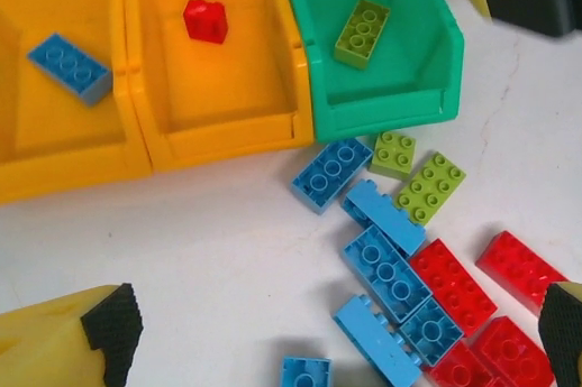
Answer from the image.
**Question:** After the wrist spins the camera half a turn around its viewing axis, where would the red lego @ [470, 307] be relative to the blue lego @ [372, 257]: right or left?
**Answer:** left

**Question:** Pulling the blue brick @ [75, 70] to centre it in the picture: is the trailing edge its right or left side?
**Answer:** left

